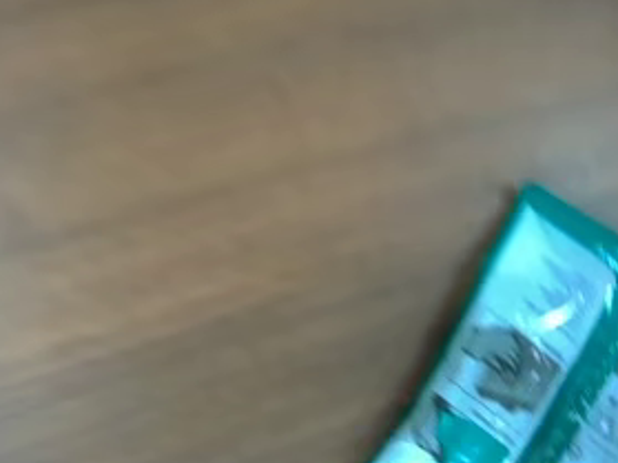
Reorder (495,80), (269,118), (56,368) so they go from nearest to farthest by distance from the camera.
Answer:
(56,368) < (269,118) < (495,80)

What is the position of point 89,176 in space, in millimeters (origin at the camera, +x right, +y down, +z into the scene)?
(-98, -25, 321)

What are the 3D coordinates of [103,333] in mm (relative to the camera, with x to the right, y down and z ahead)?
(-90, 44, 319)

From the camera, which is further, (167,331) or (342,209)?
(342,209)

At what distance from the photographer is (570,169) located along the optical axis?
0.377m

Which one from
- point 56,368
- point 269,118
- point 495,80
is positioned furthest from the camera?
point 495,80

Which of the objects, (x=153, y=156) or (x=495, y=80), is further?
(x=495, y=80)

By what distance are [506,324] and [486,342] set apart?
0.013 meters

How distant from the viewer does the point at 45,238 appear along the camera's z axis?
0.316 metres

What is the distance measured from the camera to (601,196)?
0.380m

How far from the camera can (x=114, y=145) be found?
32.5 centimetres

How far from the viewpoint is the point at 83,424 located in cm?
31.5

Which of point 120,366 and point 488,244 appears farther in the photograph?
point 488,244

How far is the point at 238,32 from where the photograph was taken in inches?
13.39

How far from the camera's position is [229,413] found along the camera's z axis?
33.0 cm

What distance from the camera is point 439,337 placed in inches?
13.96

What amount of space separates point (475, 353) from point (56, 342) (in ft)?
0.619

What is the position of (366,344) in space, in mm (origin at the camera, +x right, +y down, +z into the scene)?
(28, 53, 346)

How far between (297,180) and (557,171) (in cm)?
14.0

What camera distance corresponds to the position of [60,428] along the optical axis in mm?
313

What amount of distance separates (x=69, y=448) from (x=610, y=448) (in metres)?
0.253

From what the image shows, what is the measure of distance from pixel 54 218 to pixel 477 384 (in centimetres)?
20.6

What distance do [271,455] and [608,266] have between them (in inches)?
7.47
